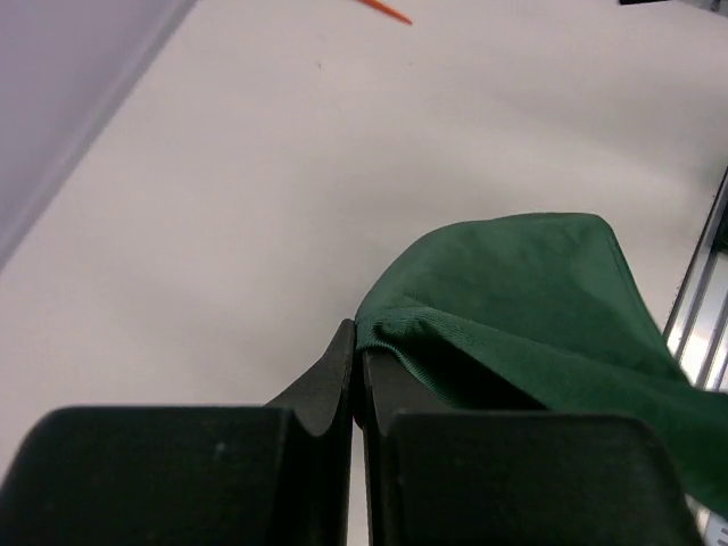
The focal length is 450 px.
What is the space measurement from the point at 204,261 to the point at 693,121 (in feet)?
2.008

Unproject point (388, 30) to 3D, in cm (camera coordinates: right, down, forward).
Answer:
(3.1, -32.6, 58.9)

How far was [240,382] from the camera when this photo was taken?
19.14 inches

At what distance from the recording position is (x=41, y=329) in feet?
1.692

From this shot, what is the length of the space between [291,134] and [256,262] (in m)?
0.169

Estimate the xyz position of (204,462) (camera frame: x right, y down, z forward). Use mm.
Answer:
(-11, 13, 32)

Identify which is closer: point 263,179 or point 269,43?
point 263,179

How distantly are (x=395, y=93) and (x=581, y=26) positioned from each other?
0.863 ft

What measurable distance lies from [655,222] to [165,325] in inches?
22.57

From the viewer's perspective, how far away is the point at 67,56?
501 millimetres

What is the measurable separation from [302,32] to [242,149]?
7.33 inches

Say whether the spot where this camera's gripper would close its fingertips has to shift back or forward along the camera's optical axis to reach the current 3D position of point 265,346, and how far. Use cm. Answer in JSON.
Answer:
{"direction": "forward", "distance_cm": 34.5}

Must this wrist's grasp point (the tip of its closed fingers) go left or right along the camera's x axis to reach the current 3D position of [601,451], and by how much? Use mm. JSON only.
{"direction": "right", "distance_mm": 21}

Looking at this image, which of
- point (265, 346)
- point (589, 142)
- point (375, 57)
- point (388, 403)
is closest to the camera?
point (388, 403)

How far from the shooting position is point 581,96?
552 millimetres

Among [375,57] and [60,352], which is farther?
[375,57]

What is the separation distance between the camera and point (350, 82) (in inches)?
22.52

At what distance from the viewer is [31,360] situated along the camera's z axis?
1.664ft

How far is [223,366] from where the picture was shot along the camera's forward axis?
1.613 feet

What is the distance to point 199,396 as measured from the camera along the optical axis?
0.485 meters

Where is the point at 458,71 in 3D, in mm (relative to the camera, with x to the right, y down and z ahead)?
(120, -262, 568)

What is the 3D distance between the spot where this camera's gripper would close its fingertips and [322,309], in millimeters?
355

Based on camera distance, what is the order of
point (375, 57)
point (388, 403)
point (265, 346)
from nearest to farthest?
point (388, 403), point (265, 346), point (375, 57)

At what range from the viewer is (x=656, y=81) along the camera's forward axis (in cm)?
55.2

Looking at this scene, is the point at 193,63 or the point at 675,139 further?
the point at 193,63

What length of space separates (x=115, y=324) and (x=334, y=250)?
0.877 feet

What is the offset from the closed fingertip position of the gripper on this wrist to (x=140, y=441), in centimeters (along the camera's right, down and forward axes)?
(-1.3, -0.6, -11.7)
